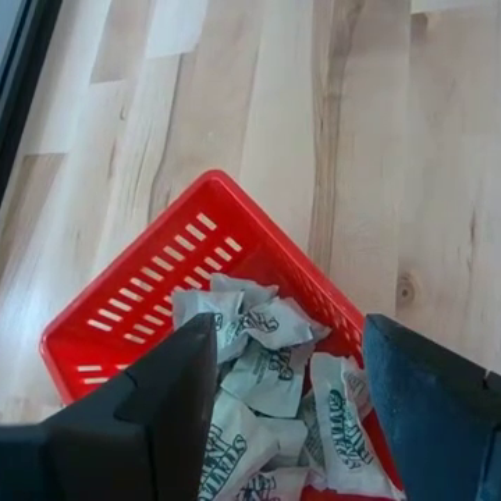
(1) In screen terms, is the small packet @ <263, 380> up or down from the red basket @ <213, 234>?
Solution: Down.
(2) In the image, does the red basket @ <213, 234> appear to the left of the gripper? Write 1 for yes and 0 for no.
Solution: 1
